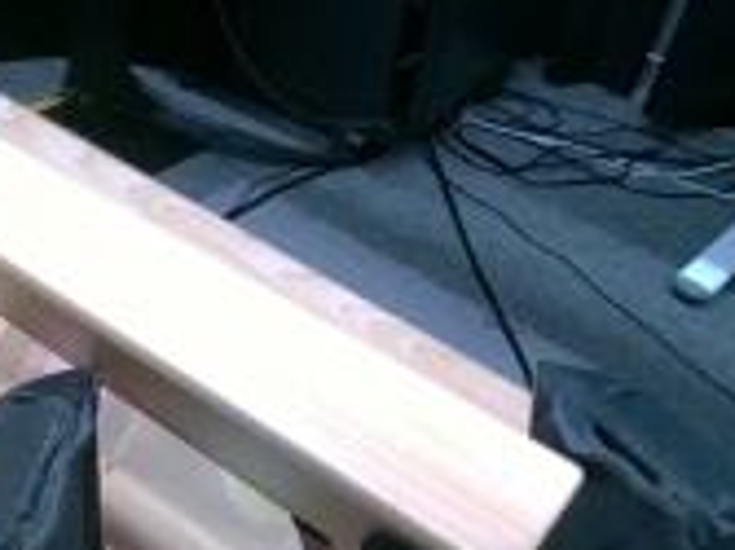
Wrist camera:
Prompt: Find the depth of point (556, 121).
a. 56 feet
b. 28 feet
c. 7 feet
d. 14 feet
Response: c

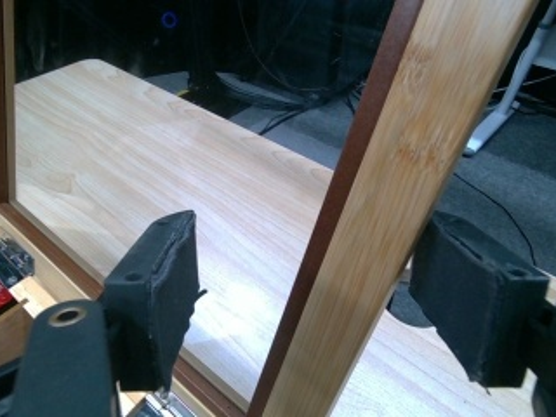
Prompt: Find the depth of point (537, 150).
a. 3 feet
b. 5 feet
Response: b

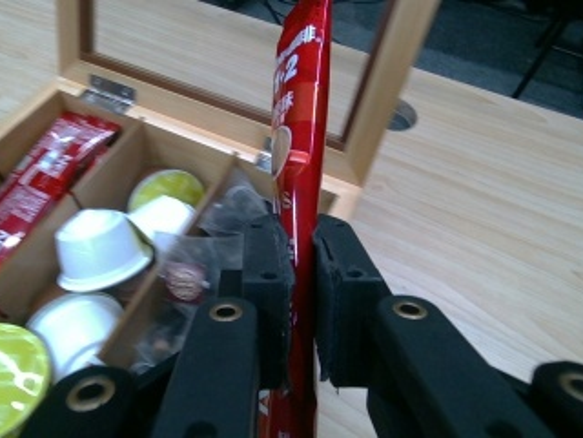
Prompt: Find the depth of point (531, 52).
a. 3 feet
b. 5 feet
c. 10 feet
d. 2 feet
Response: b

